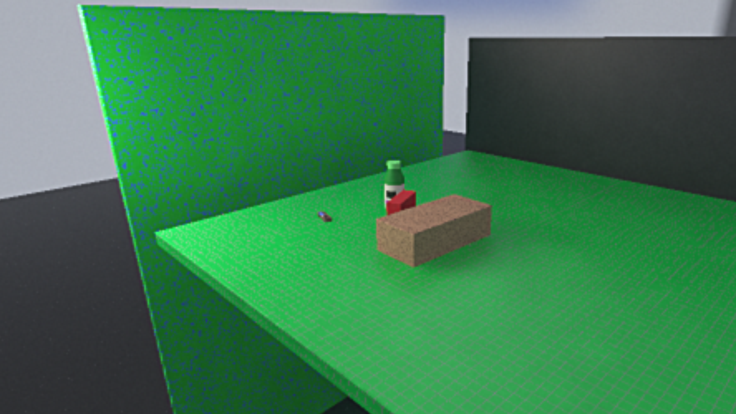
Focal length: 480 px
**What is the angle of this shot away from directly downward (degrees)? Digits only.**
71

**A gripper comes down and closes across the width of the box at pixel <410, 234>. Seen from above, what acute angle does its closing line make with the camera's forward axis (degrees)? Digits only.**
38

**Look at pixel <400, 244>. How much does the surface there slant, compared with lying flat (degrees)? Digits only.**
90

